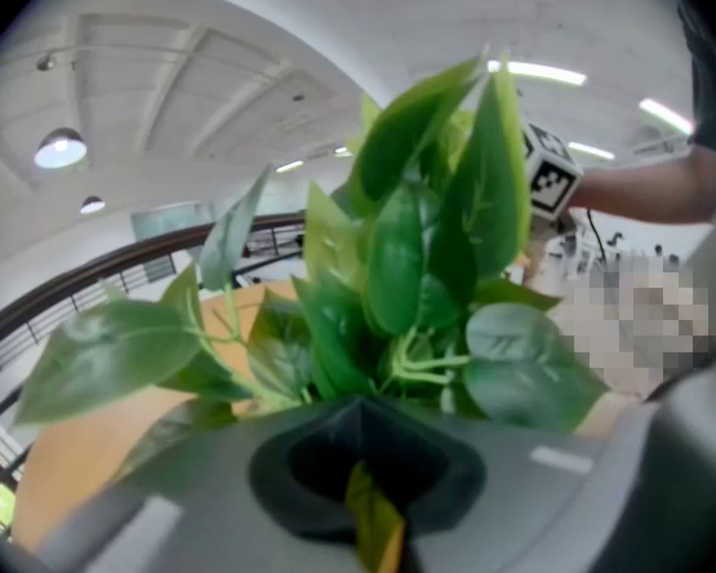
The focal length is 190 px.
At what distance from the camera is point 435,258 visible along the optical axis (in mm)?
85

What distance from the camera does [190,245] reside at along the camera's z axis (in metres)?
0.621

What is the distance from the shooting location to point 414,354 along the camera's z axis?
0.096m

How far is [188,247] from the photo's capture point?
618 millimetres

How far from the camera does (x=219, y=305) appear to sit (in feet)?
1.645
